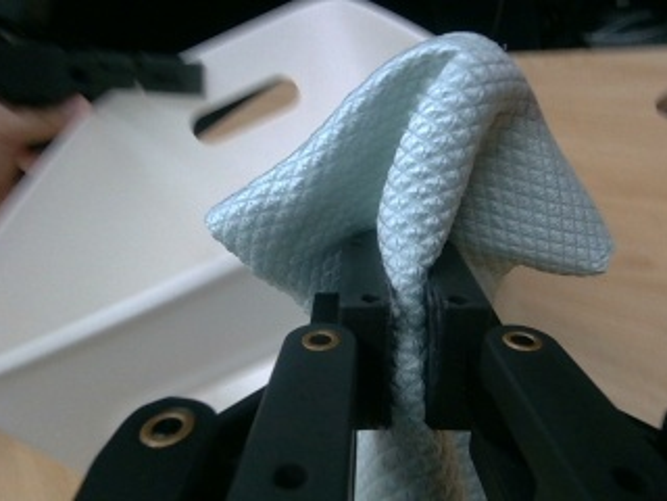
Question: How far is the cloth seen at [451, 157] from where the picture was taken (millimetres)?
Answer: about 86 mm

Question: Where along the depth axis is point [399, 414], counting from the camera (millimetres)?
Answer: about 85 mm

Question: What's the distance to point [280, 236] from the camera position (millimetres)?
Answer: about 97 mm

Question: What depth would a depth sensor at the camera report for point [453, 366] (millimetres)?
Answer: about 78 mm

Question: Distance of point [593, 172] from the lens (millimetres)?
Answer: about 297 mm

